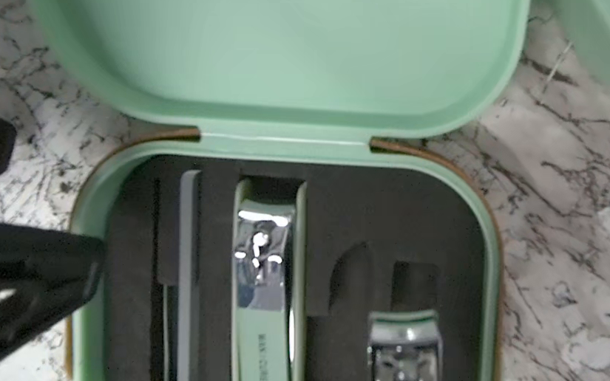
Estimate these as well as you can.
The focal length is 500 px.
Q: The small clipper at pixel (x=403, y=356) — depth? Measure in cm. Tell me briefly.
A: The small clipper at pixel (x=403, y=356) sits 9.1 cm from the camera.
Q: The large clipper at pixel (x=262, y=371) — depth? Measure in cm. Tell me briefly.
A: The large clipper at pixel (x=262, y=371) sits 13.7 cm from the camera.
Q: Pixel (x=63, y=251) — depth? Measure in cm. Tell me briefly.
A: Pixel (x=63, y=251) sits 11.3 cm from the camera.
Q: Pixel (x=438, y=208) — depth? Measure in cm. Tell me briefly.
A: Pixel (x=438, y=208) sits 12.2 cm from the camera.
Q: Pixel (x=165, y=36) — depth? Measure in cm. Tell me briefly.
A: Pixel (x=165, y=36) sits 11.0 cm from the camera.
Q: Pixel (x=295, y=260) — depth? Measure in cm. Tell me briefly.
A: Pixel (x=295, y=260) sits 13.1 cm from the camera.
